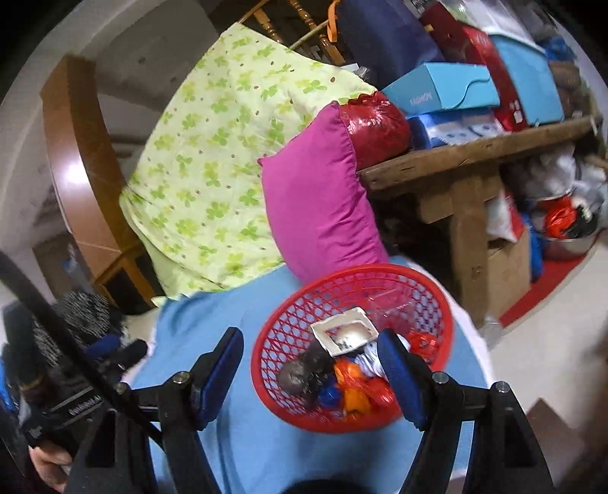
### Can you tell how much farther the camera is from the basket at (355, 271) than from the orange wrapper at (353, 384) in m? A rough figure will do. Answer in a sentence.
Relative to the orange wrapper at (353, 384), the basket at (355, 271) is further back by 0.14 m.

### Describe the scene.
A red plastic basket holding assorted small items and wrappers sits on a blue cloth, with a pink pillow and a green-patterned pale yellow fabric behind it. To the right, a rough wooden table is piled with boxes and bags. Black gripper fingers are visible in the foreground.

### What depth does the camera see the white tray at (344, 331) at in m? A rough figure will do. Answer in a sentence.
The z-distance from the camera to the white tray at (344, 331) is 0.24 m.

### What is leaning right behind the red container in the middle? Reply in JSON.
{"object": "pink pillow"}

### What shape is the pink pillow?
Roughly rectangular, with pointed corners

